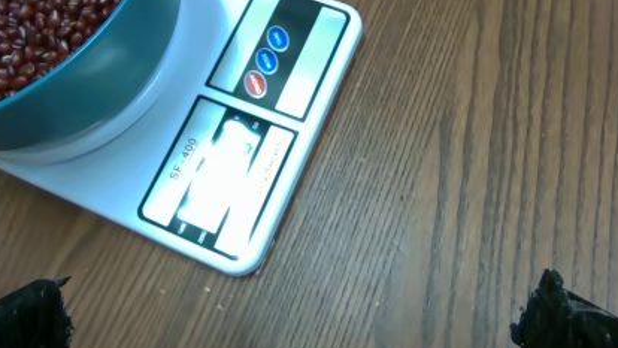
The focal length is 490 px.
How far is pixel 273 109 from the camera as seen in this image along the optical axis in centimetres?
24.1

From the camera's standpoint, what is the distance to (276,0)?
25.9cm

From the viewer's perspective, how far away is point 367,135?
0.809 ft

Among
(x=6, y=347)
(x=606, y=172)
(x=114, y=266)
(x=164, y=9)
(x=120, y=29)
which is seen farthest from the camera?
(x=114, y=266)

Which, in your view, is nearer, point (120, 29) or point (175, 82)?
point (120, 29)

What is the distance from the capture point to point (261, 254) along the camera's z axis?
0.223 m

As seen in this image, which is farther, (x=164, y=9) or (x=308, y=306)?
(x=308, y=306)

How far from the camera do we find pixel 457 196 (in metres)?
0.230

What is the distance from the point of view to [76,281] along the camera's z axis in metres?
0.247

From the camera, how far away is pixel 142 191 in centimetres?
23.5

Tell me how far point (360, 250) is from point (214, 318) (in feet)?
0.247

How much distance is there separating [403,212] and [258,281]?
7.6 cm

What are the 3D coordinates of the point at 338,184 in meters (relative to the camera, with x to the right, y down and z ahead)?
(0.014, 0.005, 0.241)

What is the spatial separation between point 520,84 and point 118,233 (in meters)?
0.219

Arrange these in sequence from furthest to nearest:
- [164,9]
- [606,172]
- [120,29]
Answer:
[606,172] → [164,9] → [120,29]

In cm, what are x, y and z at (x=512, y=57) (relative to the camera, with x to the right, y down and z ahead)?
(10.6, -6.0, 24.8)

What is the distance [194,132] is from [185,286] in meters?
0.075

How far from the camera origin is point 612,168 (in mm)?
223

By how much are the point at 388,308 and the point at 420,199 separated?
52 mm

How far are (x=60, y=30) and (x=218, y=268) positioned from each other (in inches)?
5.27

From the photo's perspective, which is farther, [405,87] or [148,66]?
[405,87]

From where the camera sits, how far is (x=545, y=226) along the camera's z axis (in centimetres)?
22.0

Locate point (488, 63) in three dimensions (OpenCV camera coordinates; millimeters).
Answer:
(93, -57, 248)
